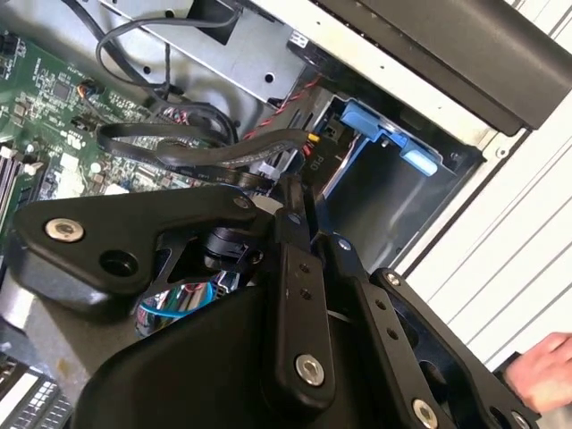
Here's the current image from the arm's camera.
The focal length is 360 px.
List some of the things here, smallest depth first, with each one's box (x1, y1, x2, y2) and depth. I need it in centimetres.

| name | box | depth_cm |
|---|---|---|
| blue plastic drive bracket | [341, 100, 440, 177] | 14.7 |
| green circuit board | [0, 28, 198, 249] | 29.6 |

